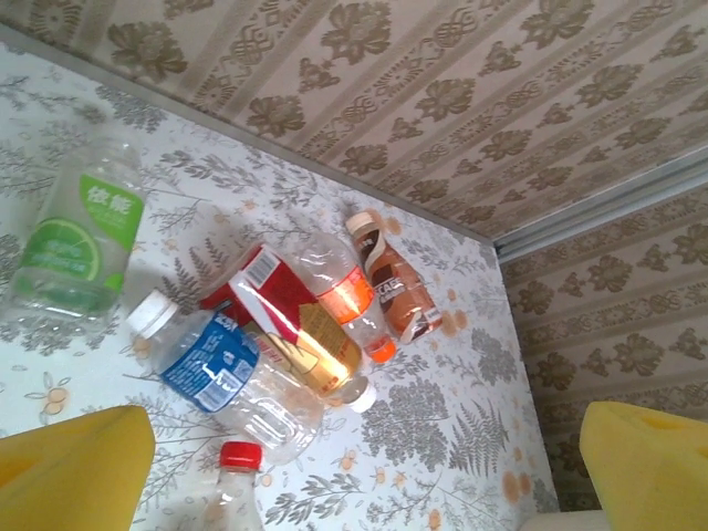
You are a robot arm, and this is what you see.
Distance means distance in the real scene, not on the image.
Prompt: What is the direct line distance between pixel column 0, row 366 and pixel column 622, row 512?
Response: around 32.5cm

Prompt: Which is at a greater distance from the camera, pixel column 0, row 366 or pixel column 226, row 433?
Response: pixel column 226, row 433

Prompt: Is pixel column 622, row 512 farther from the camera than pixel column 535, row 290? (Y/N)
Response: N

